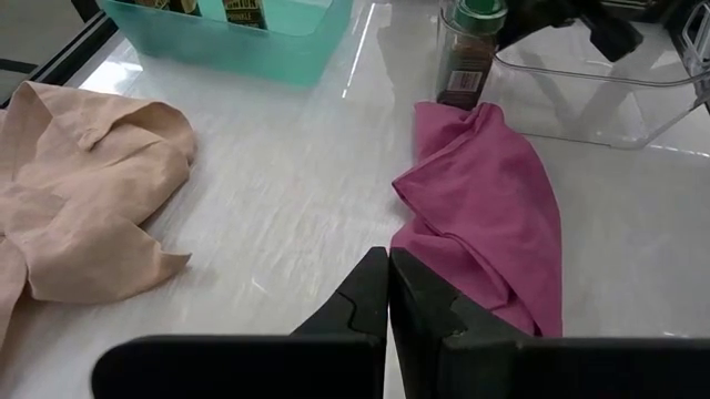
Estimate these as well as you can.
Note to self: check how much farther the spot at column 194, row 78 is from the camera than the spot at column 326, row 273. Use inches. Use a full sentence.
Answer:
The camera's distance to the spot at column 194, row 78 is greater than its distance to the spot at column 326, row 273 by 4.9 inches.
Compute the norm of the vector from the spot at column 326, row 273 to the spot at column 194, row 78. Use inches. Use a full sentence.
Answer:
From the spot at column 326, row 273 to the spot at column 194, row 78 it is 11.4 inches.
What's the z-distance of the spot at column 186, row 91 from the camera in inches? Use a full sentence.
Answer:
The spot at column 186, row 91 has a depth from the camera of 15.8 inches.
what is distance of the spot at column 353, row 252 to the camera
Use inches. Use a full sentence.
Answer:
The distance from the camera to the spot at column 353, row 252 is 11.9 inches.
From the spot at column 324, row 19, how far is the spot at column 186, row 91 in inches? Use a full sentence.
Answer:
The spot at column 186, row 91 lies at a distance from the spot at column 324, row 19 of about 6.8 inches.
